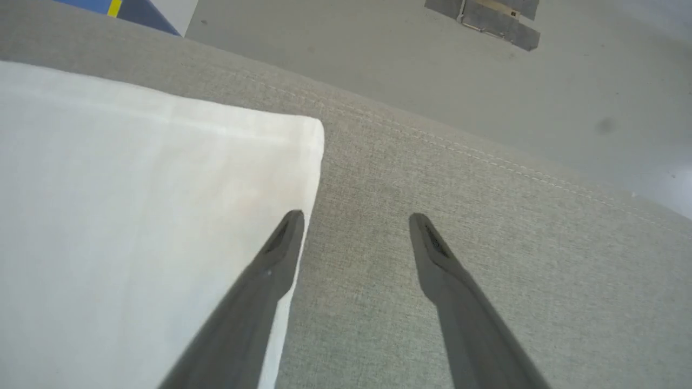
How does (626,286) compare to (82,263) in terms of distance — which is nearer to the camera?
(82,263)

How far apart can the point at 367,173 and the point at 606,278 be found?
163 millimetres

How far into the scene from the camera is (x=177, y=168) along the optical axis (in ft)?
0.430

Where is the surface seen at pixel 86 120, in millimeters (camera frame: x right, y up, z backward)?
(-130, 36, -127)

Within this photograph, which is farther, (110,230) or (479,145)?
(479,145)

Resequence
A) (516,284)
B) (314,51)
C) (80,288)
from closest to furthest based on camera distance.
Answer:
1. (80,288)
2. (516,284)
3. (314,51)

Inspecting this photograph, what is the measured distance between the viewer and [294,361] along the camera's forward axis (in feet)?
0.427

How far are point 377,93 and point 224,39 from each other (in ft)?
0.992

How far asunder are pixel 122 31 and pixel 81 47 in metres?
0.025

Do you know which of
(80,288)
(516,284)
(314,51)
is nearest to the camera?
(80,288)

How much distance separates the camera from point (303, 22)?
0.497m

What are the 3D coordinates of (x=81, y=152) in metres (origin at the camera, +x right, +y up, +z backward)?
(-0.129, 0.020, -0.125)

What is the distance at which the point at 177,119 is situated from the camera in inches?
5.33

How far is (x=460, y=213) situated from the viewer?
15.1 cm

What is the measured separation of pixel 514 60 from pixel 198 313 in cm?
66.4

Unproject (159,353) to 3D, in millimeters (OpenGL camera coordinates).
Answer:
(-89, -76, -123)

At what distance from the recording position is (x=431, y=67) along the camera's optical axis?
514 mm

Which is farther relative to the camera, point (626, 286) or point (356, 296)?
point (626, 286)

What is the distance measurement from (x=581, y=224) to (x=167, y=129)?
9.74 inches

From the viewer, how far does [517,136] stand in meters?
0.526

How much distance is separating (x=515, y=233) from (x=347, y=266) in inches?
3.95

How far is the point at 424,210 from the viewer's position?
0.147 m

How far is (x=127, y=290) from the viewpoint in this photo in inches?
4.84
